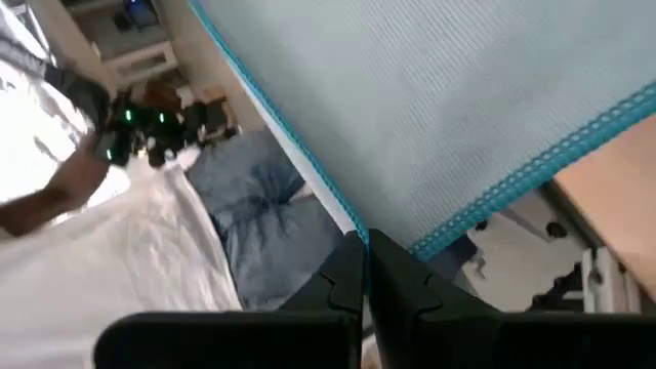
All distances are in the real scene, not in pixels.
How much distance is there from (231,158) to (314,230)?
0.250 meters

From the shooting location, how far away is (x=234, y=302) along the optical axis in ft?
2.138

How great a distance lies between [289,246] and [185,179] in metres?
0.271

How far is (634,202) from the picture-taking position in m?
0.182

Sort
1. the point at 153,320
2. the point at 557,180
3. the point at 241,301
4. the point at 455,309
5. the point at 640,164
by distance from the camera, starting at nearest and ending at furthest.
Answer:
the point at 153,320, the point at 455,309, the point at 640,164, the point at 557,180, the point at 241,301

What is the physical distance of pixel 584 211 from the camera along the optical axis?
21.1cm

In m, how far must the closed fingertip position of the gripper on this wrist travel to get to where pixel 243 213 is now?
0.637

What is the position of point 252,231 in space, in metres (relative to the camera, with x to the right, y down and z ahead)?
(-0.162, 0.093, 0.697)

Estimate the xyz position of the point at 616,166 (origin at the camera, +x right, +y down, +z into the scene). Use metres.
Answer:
(0.158, -0.011, 0.181)

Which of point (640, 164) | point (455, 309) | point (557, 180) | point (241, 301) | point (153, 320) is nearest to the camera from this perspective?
point (153, 320)

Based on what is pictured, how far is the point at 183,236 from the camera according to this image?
66.1 centimetres

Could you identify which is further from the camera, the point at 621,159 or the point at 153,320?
the point at 621,159

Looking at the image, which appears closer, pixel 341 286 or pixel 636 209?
pixel 341 286

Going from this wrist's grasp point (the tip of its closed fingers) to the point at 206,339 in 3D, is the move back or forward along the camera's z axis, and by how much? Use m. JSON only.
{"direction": "back", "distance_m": 0.074}

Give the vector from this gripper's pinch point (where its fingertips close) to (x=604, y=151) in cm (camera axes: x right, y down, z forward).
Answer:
(14.3, -3.9, 7.4)

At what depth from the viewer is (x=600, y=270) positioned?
0.701ft

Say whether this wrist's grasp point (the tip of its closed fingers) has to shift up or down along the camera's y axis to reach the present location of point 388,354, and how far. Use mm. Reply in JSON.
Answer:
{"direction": "down", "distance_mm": 21}

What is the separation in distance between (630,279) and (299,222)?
1.888 feet

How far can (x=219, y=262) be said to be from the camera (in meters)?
0.663

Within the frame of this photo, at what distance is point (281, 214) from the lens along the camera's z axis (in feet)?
2.399

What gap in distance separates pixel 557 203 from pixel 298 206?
1.876 ft

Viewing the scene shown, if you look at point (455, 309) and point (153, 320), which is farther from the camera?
point (455, 309)

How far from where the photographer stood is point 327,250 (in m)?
0.725

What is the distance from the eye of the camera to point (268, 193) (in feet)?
2.478

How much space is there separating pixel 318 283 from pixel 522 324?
41 mm

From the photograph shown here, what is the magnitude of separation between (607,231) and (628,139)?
6.5cm

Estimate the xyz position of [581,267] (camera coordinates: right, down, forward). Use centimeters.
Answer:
(17.5, 5.6, 22.8)
